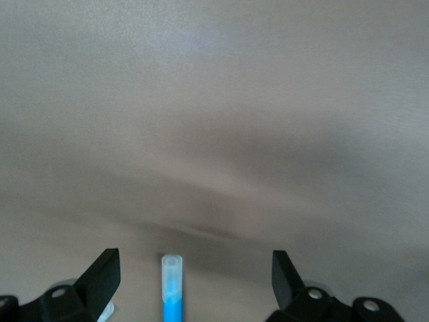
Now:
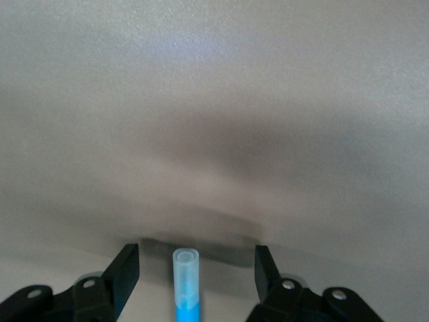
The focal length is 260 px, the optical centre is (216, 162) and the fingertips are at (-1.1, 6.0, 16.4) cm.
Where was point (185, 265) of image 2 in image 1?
[171, 268]
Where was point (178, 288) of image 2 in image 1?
[165, 285]
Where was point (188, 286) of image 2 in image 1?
[172, 285]
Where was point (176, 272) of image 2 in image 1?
[163, 273]
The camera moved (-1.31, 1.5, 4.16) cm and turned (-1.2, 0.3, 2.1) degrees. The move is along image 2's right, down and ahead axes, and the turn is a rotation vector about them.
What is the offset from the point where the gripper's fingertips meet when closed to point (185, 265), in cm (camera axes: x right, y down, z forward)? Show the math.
Match in image 1: (171, 268)
Lens distortion: small
With the camera's turn undone = (171, 268) rotated by (1.2, -0.3, -2.1) degrees = (174, 263)
Disparity in x = 174 − 185 = -11 px
Pixels from centre = 174 − 216 = -42 px
Depth = (focal length × move right − pixels from centre × move ahead) ÷ disparity = (260 × (-1.31) − (-42) × 4.16) ÷ (-11) = (-340.6 − (-174.72)) ÷ (-11) = -165.88 ÷ (-11) = 15.1 cm
Right of the camera = (x − centre x) × depth ÷ focal length = (185 − 216) × 15.1 ÷ 260 = -1.8 cm
Down from the camera = (y − centre y) × depth ÷ focal length = (265 − 162) × 15.1 ÷ 260 = 6.0 cm
From the fingertips = (right, down, depth) − fingertips = (-1.8, 6.0, 15.1) − (-1.1, 6.0, 16.4) = (-0.7, 0.0, -1.3) cm
Between the fingers? yes
